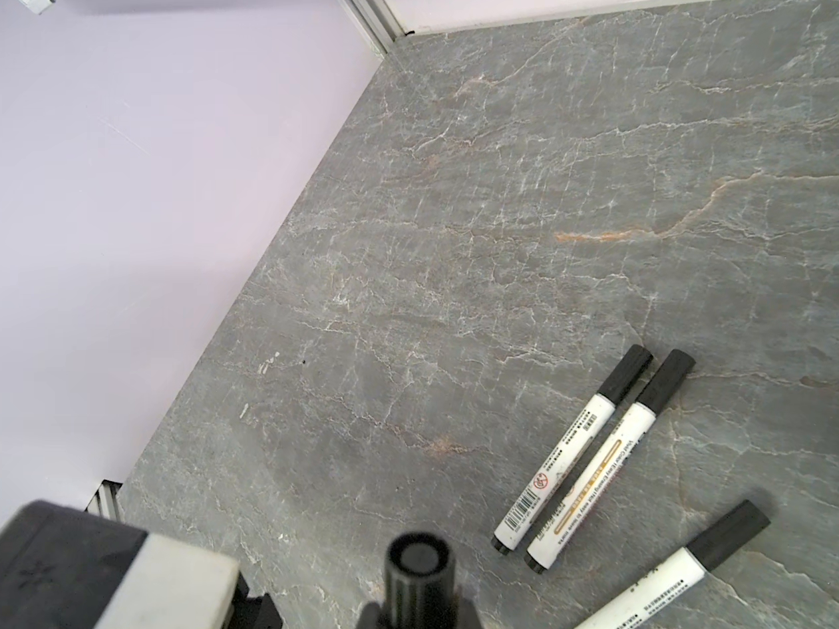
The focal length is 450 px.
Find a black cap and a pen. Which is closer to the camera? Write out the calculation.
Black cap: pixel (719, 541), depth ≈ 20.3 cm
Pen: pixel (550, 541), depth ≈ 24.4 cm
Depths: 20.3 < 24.4
Closer: black cap
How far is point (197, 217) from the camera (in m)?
0.57
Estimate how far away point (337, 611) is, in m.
0.33
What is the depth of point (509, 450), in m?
0.29
